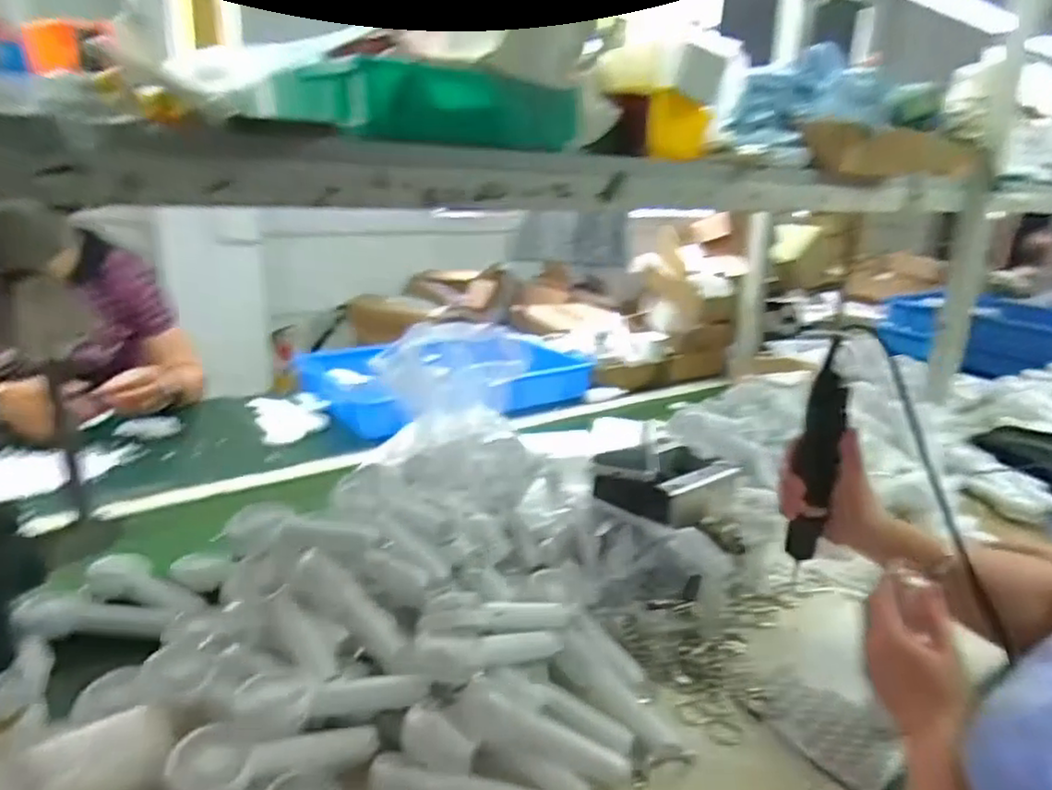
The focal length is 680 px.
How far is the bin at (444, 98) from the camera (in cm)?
66.9
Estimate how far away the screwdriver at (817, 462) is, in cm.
69.1
